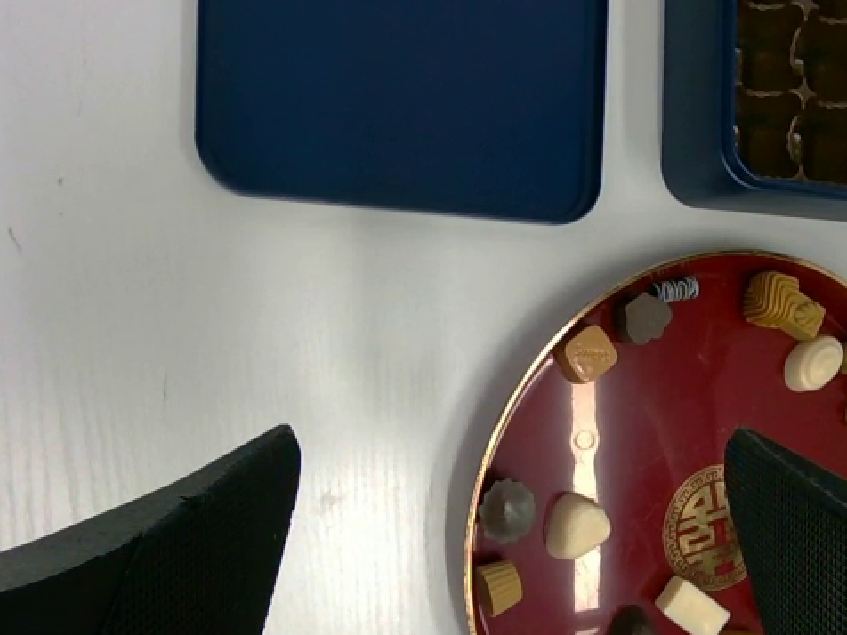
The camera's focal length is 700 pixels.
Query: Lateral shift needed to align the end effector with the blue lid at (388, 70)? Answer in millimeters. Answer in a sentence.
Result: Seen from the wrist camera, the blue lid at (388, 70) is offset from the fingertips by 59 mm left.
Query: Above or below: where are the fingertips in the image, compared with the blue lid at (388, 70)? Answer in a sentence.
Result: In the image, the fingertips are below the blue lid at (388, 70).
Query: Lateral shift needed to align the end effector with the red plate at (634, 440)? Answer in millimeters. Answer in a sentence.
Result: Seen from the wrist camera, the red plate at (634, 440) is offset from the fingertips by 61 mm right.
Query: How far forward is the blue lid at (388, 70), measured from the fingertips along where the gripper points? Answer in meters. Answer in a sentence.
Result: Along the gripper's pointing direction, the blue lid at (388, 70) lies ahead of the fingertips by 0.232 m.
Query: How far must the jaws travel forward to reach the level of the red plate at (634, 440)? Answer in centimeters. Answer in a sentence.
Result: Counting only the direction the gripper points, the red plate at (634, 440) is ahead of the jaw tips by 12.2 cm.
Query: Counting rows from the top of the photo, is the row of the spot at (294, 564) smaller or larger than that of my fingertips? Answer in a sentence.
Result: The row number is larger for the spot at (294, 564).
